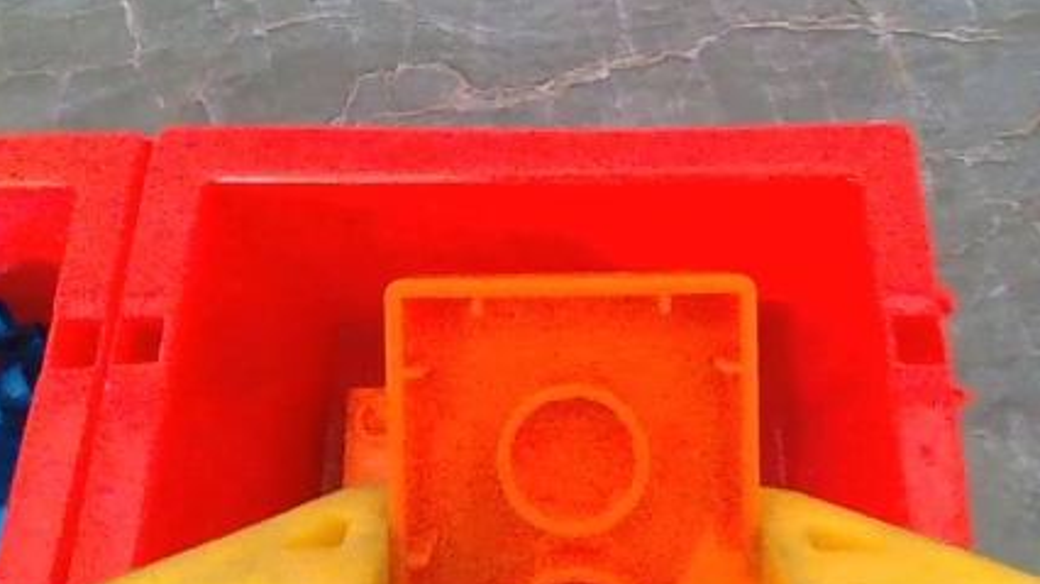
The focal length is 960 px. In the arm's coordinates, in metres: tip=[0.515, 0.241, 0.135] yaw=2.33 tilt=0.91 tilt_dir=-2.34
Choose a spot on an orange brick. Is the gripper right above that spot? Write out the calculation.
Orange brick: at (574, 482)
Where the gripper would land: (587, 537)
Gap right in the image ≈ -0.001 m
Gap up in the image ≈ 0.004 m
Image right, in the arm's axes = (cos(yaw), sin(yaw)) = (cos(2.33), sin(2.33)) = (-0.688, 0.725)
Image up, in the arm's axes = (-sin(yaw), cos(yaw)) = (-0.725, -0.688)
Move = gap right × image right + gap up × image up = -0.001 × (-0.688, 0.725) + 0.004 × (-0.725, -0.688) = (-0.002, -0.003) m
Goal = tip + move = (0.515, 0.241) + (-0.002, -0.003) = (0.513, 0.238) m
Distance to move = √((-0.002)² + (-0.003)²) = 0.004 m
Lined up (within 0.02 m)? 0.004 < 0.02, so yes
